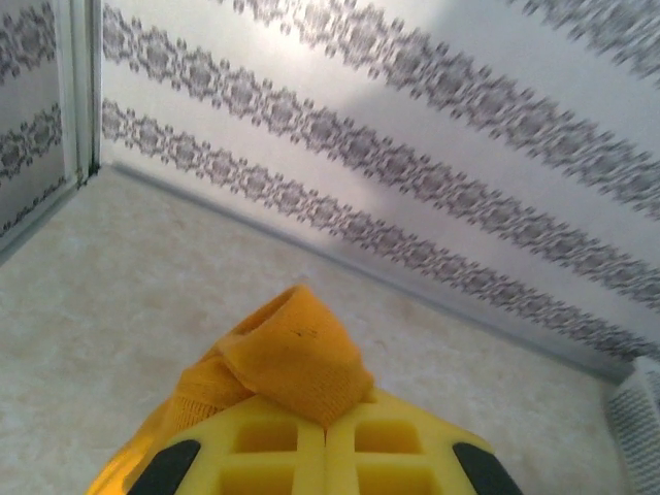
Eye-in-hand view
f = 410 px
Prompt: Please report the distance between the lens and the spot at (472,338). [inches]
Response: 28.2 inches

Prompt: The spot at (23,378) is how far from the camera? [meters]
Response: 0.421 meters

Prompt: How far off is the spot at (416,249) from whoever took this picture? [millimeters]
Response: 685 millimeters

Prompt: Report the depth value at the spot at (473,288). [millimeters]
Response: 721 millimeters

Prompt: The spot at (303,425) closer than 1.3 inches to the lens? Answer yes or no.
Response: no

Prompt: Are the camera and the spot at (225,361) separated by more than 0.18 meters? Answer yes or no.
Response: no

